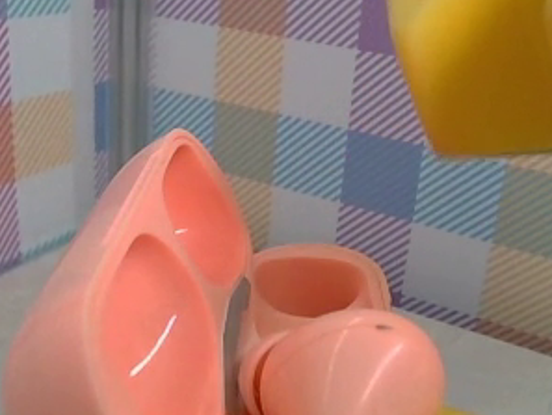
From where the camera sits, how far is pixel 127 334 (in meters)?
0.07

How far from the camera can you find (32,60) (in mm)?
794

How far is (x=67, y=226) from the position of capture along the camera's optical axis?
0.91m

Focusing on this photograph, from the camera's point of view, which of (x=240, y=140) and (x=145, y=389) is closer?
(x=145, y=389)

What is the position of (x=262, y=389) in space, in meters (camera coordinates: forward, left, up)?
(0.073, 0.001, -0.018)

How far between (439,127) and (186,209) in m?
0.04

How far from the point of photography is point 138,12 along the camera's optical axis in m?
0.87

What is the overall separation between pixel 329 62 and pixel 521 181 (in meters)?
0.24

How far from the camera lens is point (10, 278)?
77.4 centimetres

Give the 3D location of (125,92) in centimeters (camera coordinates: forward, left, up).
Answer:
(90.3, 18.4, 14.3)

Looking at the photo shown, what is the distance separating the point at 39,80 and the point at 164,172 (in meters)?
0.78

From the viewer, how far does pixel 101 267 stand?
6.2 centimetres

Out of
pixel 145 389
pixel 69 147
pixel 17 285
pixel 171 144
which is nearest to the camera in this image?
pixel 145 389

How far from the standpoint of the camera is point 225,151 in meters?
0.90

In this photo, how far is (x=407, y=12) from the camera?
0.08 metres

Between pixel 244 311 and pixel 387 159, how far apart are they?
2.356 feet

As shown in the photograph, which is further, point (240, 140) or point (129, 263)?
point (240, 140)
